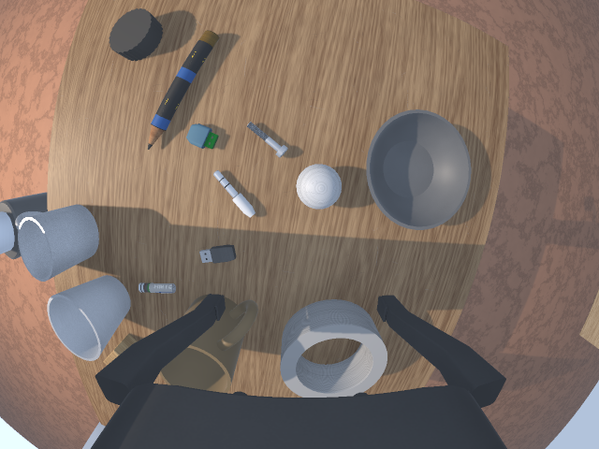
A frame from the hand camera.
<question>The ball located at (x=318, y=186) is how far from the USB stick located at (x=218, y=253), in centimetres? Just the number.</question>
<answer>11.5</answer>
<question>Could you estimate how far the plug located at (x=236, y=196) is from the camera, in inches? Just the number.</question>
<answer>9.2</answer>
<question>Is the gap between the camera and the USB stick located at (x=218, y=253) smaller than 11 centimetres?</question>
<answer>No.</answer>
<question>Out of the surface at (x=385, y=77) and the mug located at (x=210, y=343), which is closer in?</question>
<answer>mug located at (x=210, y=343)</answer>
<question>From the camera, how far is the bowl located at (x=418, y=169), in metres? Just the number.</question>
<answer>0.237</answer>
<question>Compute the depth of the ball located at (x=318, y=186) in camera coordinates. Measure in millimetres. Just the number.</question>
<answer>205</answer>
